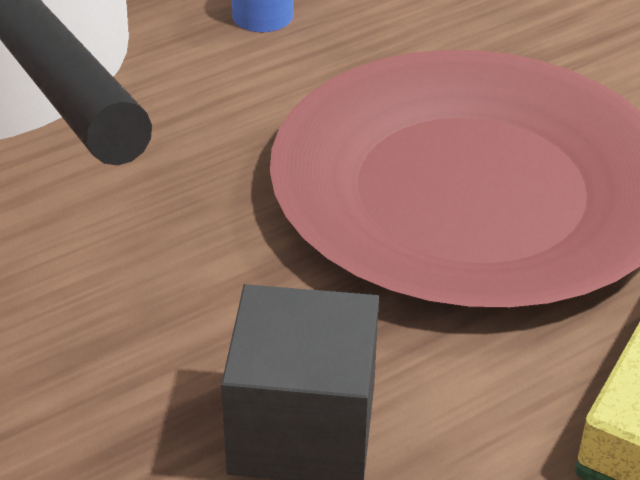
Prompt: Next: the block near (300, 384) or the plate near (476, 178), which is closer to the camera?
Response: the block

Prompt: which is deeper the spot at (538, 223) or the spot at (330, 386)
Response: the spot at (538, 223)

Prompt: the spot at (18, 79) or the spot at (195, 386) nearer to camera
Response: the spot at (195, 386)

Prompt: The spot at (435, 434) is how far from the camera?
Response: 48 cm

